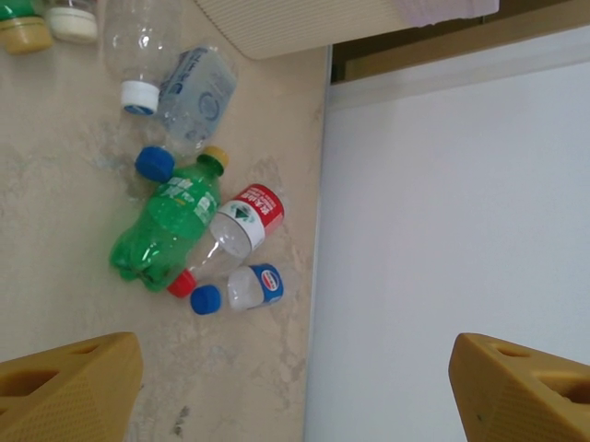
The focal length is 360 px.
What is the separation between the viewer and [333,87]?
0.82 metres

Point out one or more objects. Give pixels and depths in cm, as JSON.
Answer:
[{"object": "yellow cap", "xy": [217, 156], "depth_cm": 38.5}]

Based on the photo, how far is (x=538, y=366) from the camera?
0.237 feet

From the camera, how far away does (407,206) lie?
680 mm

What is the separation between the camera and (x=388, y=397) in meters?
0.63

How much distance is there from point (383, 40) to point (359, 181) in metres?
0.31

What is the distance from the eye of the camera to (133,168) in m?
0.35

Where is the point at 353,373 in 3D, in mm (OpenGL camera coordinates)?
(112, -285, -667)

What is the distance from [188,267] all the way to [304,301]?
0.30 m

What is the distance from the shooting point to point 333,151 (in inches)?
30.99

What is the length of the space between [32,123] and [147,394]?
26.4cm

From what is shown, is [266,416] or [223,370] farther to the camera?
[266,416]

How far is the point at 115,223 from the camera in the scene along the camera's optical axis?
13.01 inches

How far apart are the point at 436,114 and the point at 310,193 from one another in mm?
289

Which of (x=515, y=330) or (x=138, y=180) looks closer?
(x=138, y=180)

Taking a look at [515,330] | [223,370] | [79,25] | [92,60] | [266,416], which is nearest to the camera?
[79,25]

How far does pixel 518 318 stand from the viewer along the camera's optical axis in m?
0.56

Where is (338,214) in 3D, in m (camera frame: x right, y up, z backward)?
(0.095, 0.010, -0.749)
